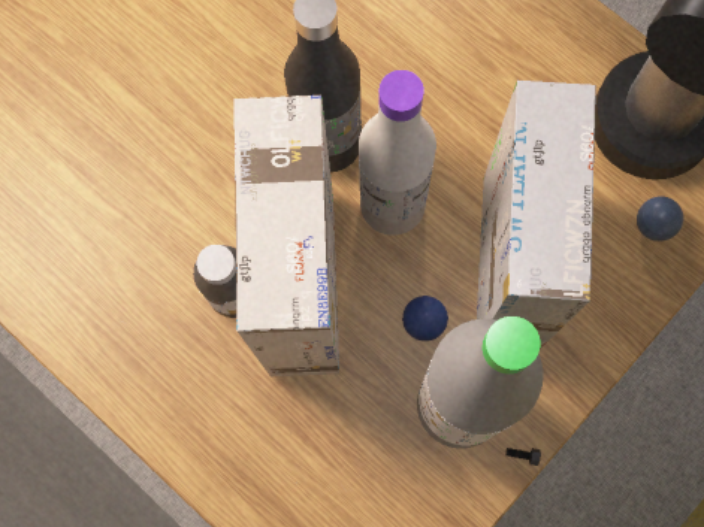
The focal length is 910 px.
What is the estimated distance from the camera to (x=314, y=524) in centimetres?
76.8

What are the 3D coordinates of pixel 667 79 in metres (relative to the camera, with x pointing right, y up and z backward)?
(0.250, 0.145, -0.733)

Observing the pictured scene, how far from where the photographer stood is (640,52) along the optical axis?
0.84m

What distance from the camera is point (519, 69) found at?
877mm

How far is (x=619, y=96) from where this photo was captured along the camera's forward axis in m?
0.83

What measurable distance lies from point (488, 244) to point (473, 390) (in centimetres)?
22.0

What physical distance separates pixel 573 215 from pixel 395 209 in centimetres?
17.8

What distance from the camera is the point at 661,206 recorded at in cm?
79.7

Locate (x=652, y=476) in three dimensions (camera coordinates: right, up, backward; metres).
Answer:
(0.537, -0.382, -1.611)

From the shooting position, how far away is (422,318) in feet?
2.54

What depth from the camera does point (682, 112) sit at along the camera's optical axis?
761 millimetres

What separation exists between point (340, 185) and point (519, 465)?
29.9 centimetres

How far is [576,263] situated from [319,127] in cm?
20.0

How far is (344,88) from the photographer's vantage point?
712mm

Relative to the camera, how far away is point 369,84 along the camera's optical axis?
34.47 inches

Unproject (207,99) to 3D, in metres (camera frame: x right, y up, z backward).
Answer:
(-0.137, 0.155, -0.875)
